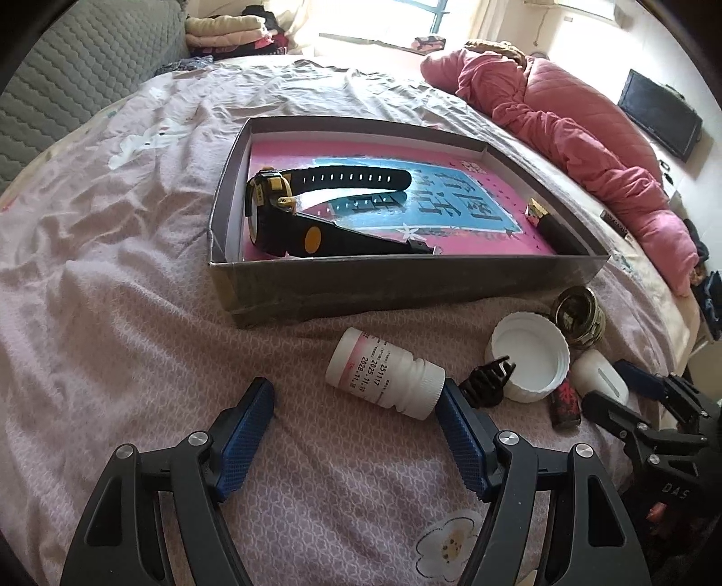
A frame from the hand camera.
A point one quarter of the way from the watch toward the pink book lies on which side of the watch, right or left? right
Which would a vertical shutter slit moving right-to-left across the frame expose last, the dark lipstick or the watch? the watch
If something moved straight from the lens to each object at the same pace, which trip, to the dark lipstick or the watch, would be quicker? the watch
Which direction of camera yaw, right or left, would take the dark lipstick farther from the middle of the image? left
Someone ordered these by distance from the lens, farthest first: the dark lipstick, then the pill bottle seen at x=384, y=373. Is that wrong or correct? correct
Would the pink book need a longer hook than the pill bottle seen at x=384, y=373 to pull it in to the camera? yes
